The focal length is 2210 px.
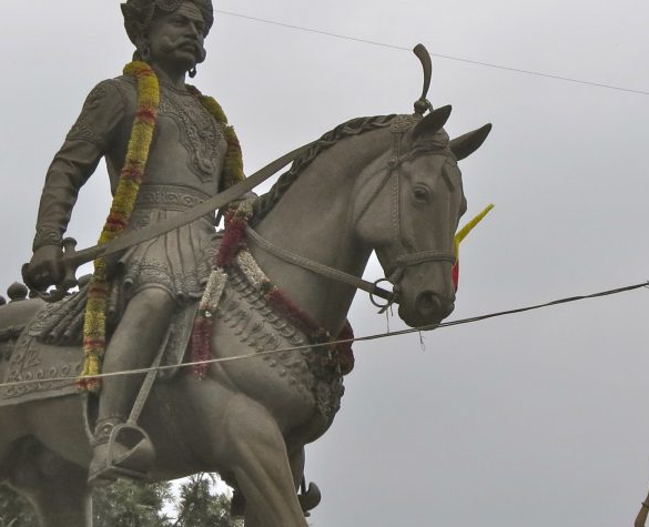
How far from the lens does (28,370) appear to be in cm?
988

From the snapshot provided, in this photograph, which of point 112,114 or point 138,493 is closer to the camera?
point 112,114

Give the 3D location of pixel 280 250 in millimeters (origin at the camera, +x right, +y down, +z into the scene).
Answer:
(-187, -56, 9312)

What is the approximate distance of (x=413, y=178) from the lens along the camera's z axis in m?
9.04

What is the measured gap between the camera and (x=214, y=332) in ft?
30.3

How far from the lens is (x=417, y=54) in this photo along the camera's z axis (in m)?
9.37

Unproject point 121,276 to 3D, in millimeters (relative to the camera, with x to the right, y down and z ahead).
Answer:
(-883, 57, 9599)

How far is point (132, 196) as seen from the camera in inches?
386

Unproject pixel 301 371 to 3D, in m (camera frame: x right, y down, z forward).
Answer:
(-0.10, 0.44, 9.06)

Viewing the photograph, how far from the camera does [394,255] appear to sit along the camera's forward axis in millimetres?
9011

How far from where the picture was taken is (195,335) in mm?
9238

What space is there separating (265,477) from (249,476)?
0.08 metres

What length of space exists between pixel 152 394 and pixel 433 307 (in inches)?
50.3

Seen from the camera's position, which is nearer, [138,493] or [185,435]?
[185,435]

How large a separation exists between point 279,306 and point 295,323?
10 centimetres

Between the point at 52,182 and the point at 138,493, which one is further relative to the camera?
the point at 138,493

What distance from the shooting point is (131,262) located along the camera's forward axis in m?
9.56

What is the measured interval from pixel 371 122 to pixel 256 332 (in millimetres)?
1007

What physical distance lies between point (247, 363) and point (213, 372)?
162mm

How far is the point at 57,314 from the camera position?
392 inches

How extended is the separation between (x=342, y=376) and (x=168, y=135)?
4.86ft
